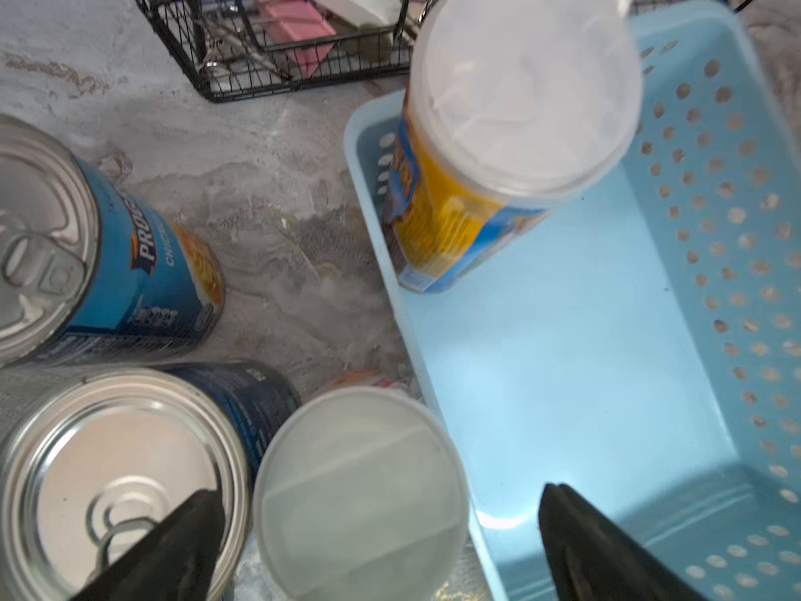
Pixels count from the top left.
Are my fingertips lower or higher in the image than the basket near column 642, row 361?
lower
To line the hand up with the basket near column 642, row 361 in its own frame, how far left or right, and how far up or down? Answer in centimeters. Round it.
right 18, down 5
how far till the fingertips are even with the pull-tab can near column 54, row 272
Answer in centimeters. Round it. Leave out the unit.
5
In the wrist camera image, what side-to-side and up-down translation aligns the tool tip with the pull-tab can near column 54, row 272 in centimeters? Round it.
left 11, up 5
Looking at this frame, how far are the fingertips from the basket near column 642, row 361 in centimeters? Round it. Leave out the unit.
23
